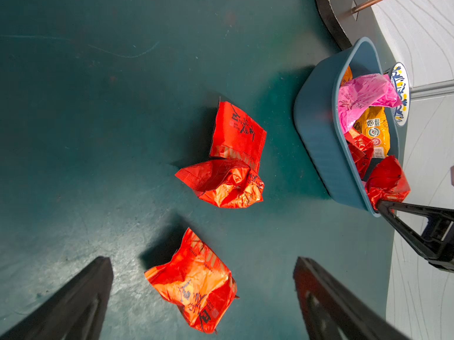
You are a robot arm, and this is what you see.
side-to-side offset of the red tea bag at pixel (386, 186) from fingertips
263 mm to the right
To aim at the pink bag at pixel (370, 90), where should the TCP go, across and up or down?
212 mm to the right, 48 mm up
Say the move that gets the fingers lined up with the red packet at pixel (194, 283).
10 mm to the left, 80 mm down
How far in front of the tool tip does the red tea bag at pixel (386, 186) sit along the tool axis, ignoring sideways offset?
~176 mm
